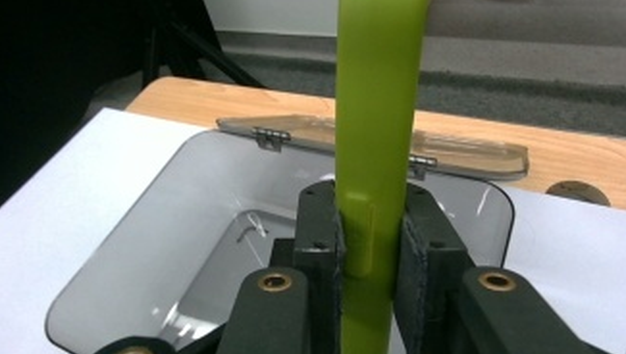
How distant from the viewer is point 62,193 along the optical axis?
464 mm

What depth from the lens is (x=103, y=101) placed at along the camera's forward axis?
1.629 metres

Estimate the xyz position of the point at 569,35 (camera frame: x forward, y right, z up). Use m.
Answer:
(1.397, 0.870, 0.480)

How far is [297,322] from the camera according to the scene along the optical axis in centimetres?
6.1

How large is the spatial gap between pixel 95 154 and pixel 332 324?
0.495 m

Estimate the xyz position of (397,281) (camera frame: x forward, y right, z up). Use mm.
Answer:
(93, 19, -24)

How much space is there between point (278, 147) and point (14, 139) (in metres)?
1.354

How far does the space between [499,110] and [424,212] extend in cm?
131.0

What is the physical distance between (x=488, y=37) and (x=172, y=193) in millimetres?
1476

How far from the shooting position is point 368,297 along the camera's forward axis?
93 millimetres

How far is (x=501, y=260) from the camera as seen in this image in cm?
20.6

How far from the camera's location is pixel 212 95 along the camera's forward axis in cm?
56.1

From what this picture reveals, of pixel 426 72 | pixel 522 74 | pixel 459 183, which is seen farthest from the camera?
pixel 426 72

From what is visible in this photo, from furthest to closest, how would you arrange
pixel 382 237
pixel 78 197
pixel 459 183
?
pixel 78 197, pixel 459 183, pixel 382 237

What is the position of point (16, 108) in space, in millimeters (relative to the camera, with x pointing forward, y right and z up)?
(1301, -903, 207)

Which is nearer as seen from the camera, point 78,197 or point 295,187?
point 295,187

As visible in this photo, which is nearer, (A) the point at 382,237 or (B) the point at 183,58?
(A) the point at 382,237

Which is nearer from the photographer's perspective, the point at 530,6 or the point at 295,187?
the point at 295,187

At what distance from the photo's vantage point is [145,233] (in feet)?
0.969

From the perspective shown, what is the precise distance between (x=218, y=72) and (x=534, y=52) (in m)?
1.133

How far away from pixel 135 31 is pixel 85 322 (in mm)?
1528

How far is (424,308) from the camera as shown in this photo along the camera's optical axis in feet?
0.254

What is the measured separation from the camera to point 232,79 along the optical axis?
60.16 inches
